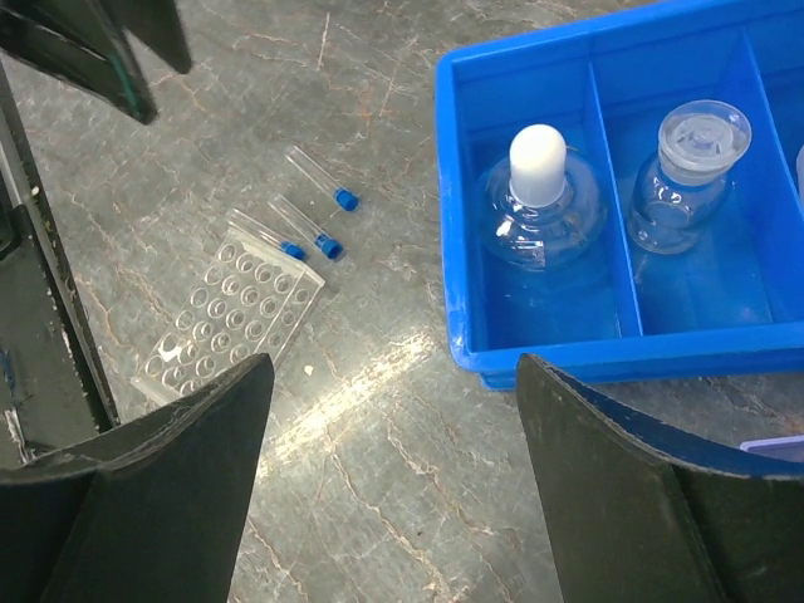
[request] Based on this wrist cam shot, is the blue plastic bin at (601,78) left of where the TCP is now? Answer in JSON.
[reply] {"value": false}
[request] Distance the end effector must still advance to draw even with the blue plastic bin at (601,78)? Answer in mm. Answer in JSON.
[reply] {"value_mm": 224}
